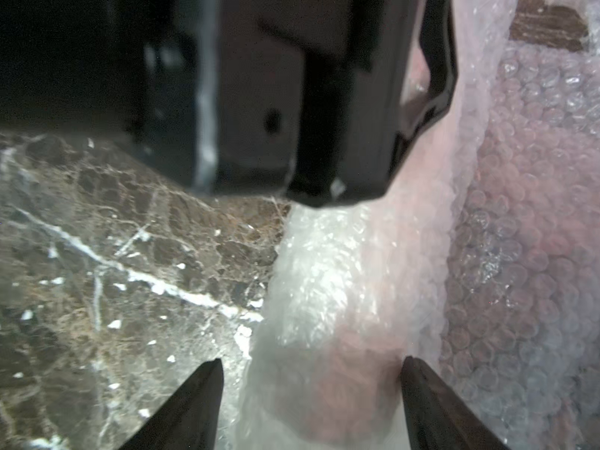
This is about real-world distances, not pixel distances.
Prompt: how far between the spot at pixel column 107, row 388 and the spot at pixel column 54, row 307
Use a full sentence.
Response: In the real scene, the spot at pixel column 107, row 388 and the spot at pixel column 54, row 307 are separated by 2.5 inches, point to point.

Prompt: What depth does the camera see the spot at pixel column 147, row 323 at? Use a full sentence.
Response: Relative to the camera, the spot at pixel column 147, row 323 sits at a depth of 6.3 inches.

Prompt: How far is the spot at pixel column 65, row 263 from me, looking through this camera? Use a full sentence.
Response: The range from the camera to the spot at pixel column 65, row 263 is 7.0 inches.

